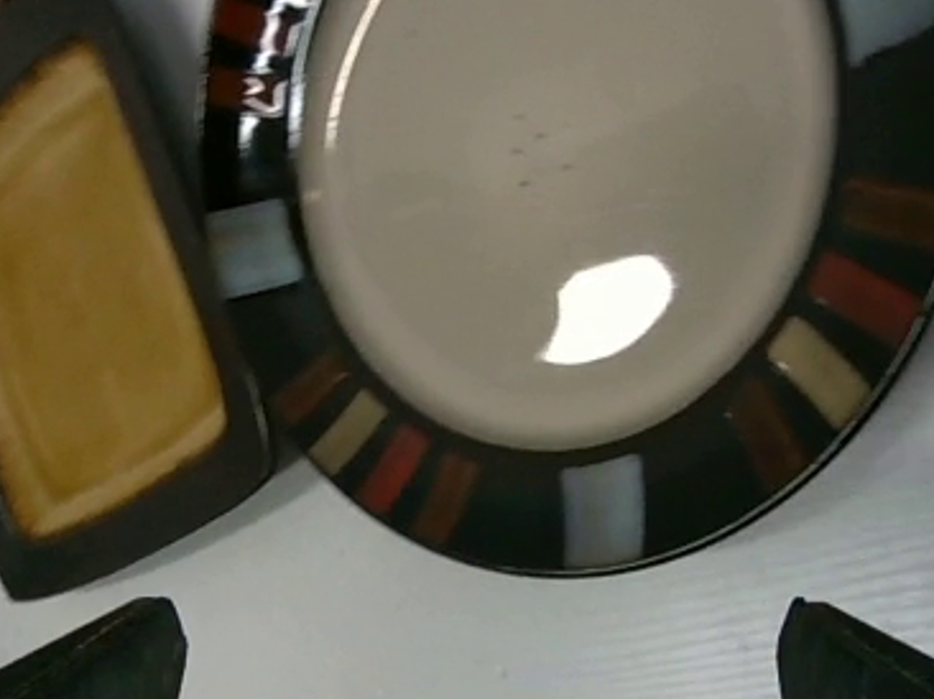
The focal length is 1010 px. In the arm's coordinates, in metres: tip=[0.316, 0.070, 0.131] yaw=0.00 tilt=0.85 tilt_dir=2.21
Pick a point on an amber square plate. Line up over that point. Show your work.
Amber square plate: pixel (77, 320)
Where the gripper would land: (734, 492)
Offset right in the picture ≈ -0.272 m
Offset up in the picture ≈ 0.034 m
Picture right, in the arm's axes = (cos(yaw), sin(yaw)) = (cos(0.00), sin(0.00)) = (1.000, 0.000)
Picture up, in the arm's axes = (-sin(yaw), cos(yaw)) = (0.000, 1.000)
Move = offset right · picture right + offset up · picture up = -0.272 · (1.000, 0.000) + 0.034 · (0.000, 1.000) = (-0.272, 0.034) m
New position = tip + move = (0.316, 0.070) + (-0.272, 0.034) = (0.044, 0.104) m
Length of the move = √((-0.272)² + 0.034²) = 0.274 m
Lined up before the move (within 0.02 m)? 0.274 ≥ 0.02, so no
